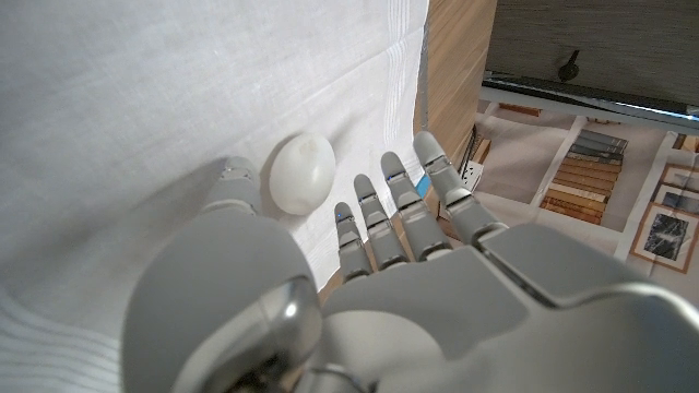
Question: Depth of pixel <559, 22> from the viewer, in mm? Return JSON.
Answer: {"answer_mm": 1266}

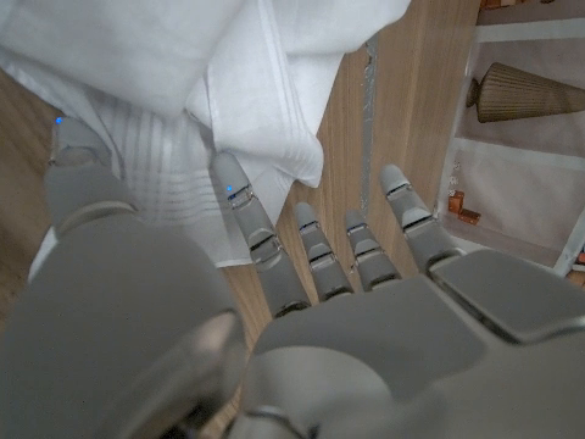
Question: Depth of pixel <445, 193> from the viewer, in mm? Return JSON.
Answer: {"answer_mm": 428}

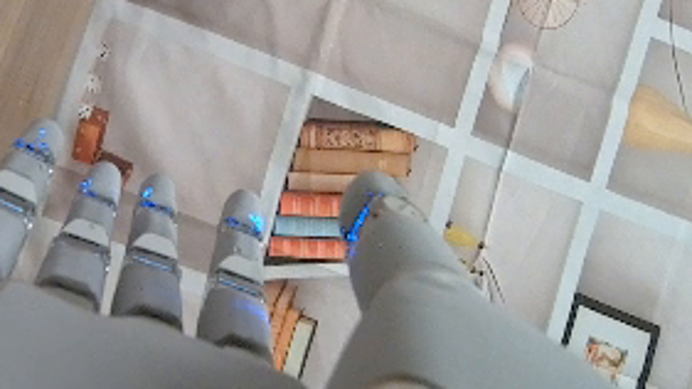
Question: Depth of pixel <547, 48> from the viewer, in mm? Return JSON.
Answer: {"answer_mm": 592}

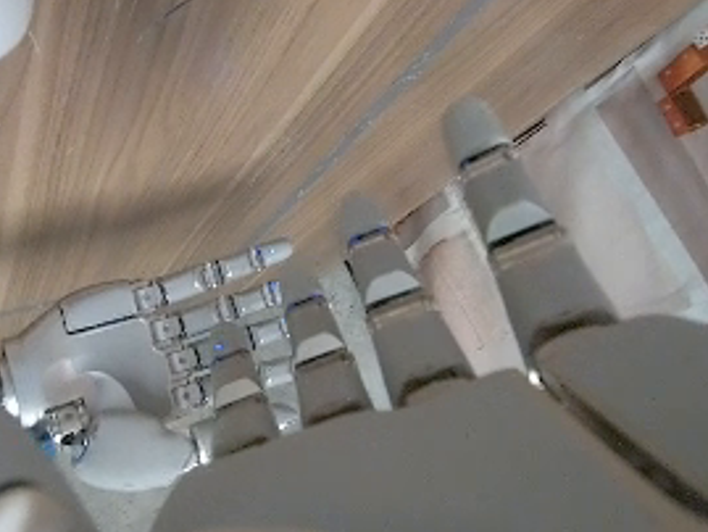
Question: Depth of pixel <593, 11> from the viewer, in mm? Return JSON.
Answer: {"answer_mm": 469}

